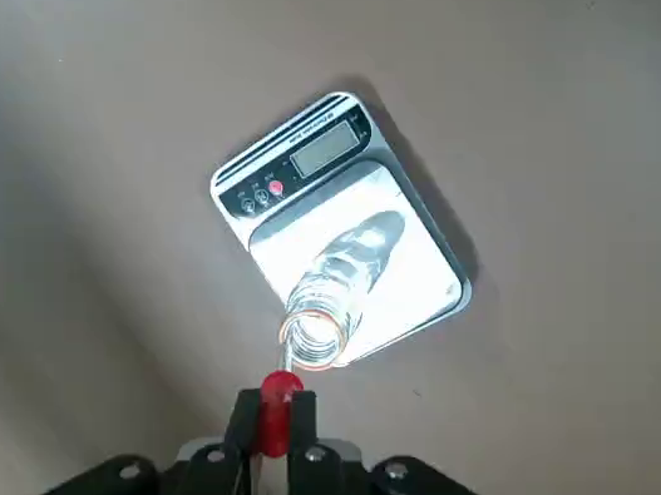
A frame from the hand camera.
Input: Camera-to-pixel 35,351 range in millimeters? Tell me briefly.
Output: I'd say 500 mm.
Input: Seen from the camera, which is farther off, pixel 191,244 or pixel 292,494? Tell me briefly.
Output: It would be pixel 191,244.
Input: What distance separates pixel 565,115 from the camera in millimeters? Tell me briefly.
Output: 370 mm from the camera.
